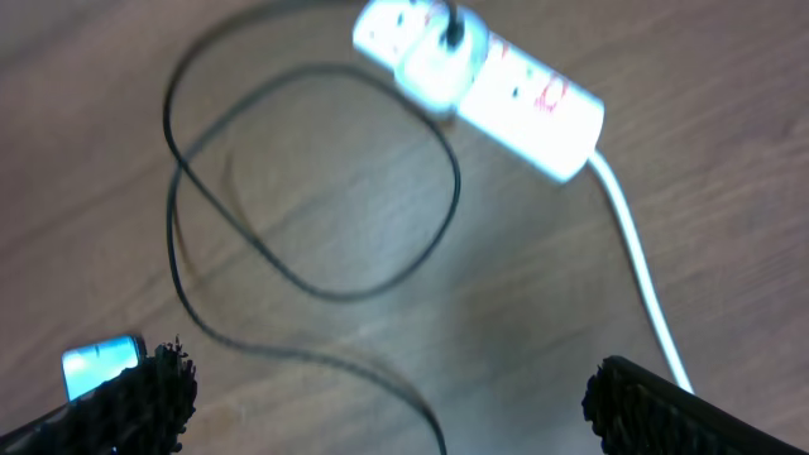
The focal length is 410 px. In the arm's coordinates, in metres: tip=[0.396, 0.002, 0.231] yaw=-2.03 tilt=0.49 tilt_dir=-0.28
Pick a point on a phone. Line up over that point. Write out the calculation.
Phone: pixel (94, 364)
Spot straight below the gripper: (429, 285)
Offset right in the image ~ -0.291 m
Offset up in the image ~ -0.073 m
Image right, in the arm's axes = (cos(yaw), sin(yaw)) = (cos(-2.03), sin(-2.03)) = (-0.443, -0.896)
Image up, in the arm's axes = (-sin(yaw), cos(yaw)) = (0.896, -0.443)
Move = offset right * image right + offset up * image up = -0.291 * (-0.443, -0.896) + (-0.073) * (0.896, -0.443) = (0.064, 0.293) m
Goal = tip + move = (0.396, 0.002) + (0.064, 0.293) = (0.460, 0.295) m
Distance to move = sqrt(0.064**2 + 0.293**2) = 0.300 m
Already lined up (within 0.02 m)? 0.300 >= 0.02, so no
